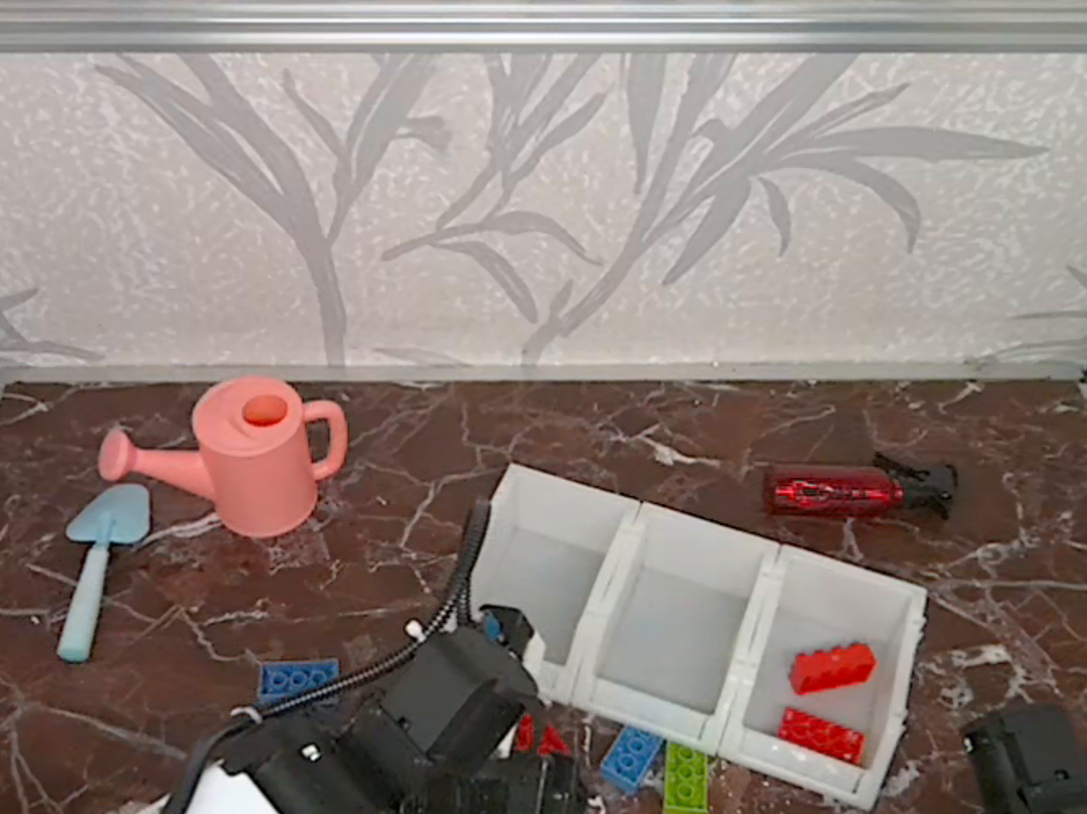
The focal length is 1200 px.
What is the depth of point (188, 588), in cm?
106.9
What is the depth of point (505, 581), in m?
1.077
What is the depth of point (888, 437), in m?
1.186
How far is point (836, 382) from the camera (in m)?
1.231
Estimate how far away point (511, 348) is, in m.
1.254
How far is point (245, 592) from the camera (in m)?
1.064
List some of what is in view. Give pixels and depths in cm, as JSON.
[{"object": "pink watering can", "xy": [263, 454], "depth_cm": 102.6}, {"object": "blue lego under bins", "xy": [634, 756], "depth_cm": 94.6}, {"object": "green lego under bins", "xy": [684, 769], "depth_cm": 93.5}]
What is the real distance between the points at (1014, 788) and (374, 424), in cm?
68.9
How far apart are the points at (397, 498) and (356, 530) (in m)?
0.052
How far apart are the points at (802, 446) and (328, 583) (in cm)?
47.8
